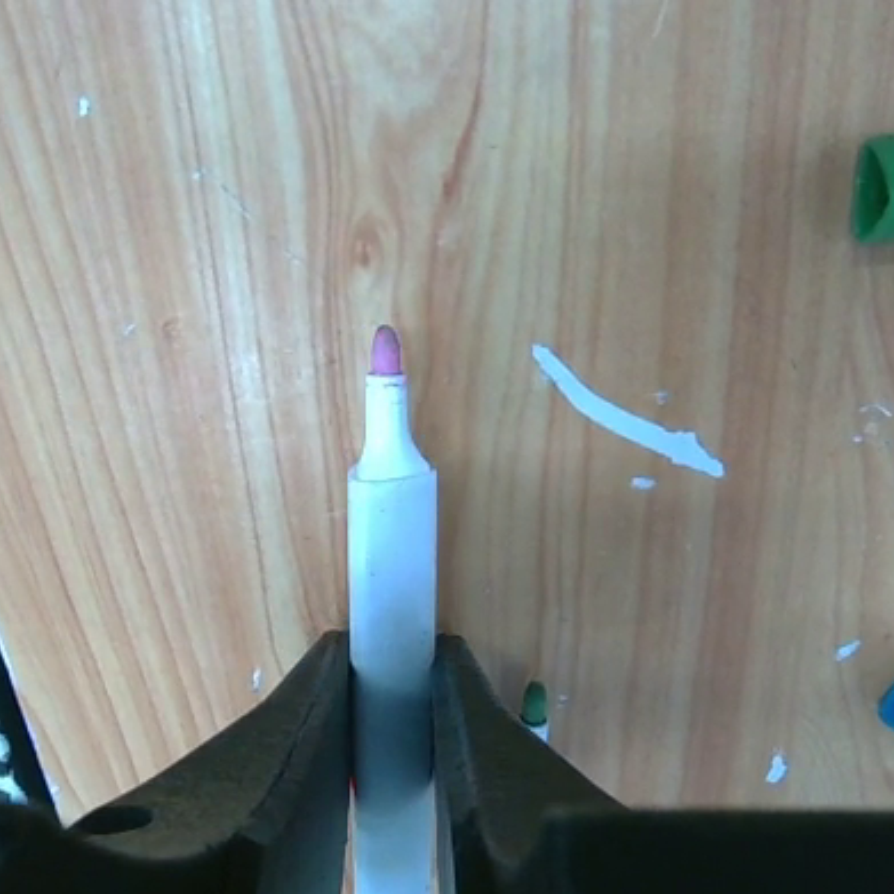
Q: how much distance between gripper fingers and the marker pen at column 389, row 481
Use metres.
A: 0.037
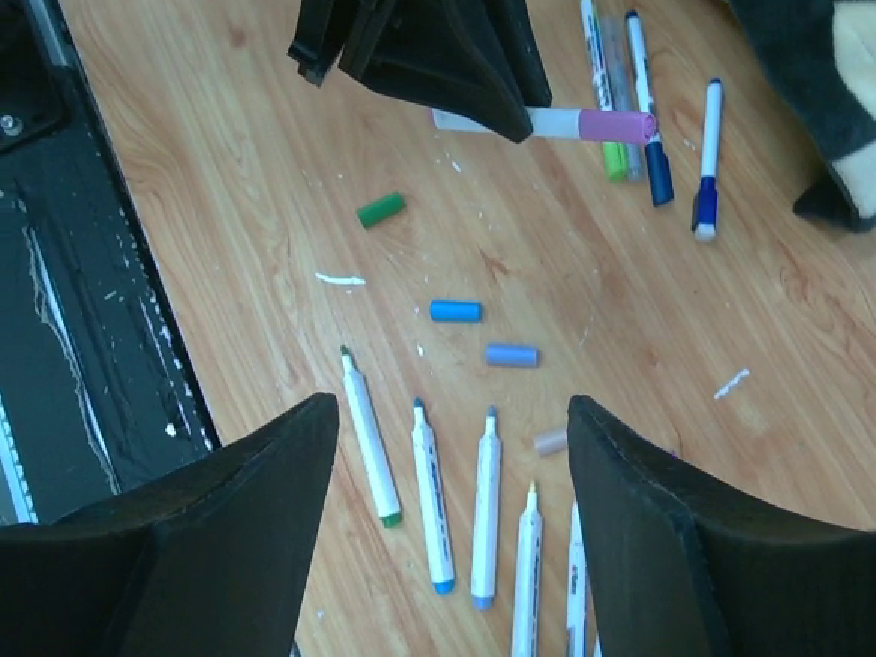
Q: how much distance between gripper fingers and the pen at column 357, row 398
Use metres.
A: 0.212
